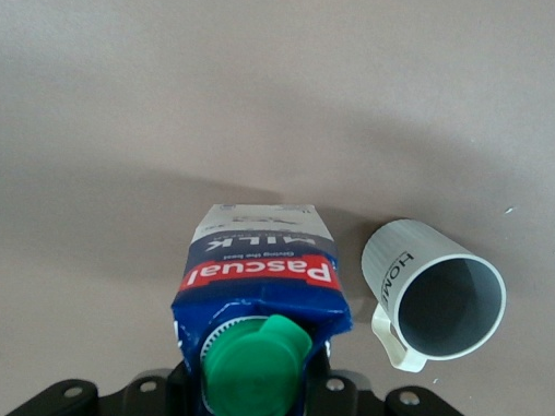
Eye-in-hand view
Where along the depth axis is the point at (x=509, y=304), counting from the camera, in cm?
Around 40.7cm.
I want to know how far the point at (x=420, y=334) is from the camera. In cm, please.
Somewhere near 33.7cm.
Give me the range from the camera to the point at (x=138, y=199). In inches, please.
I'd say 13.8in.
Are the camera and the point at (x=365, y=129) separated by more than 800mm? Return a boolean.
False
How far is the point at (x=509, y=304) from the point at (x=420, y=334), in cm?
I'd say 13.3cm.
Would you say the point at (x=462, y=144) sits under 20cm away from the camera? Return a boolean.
False
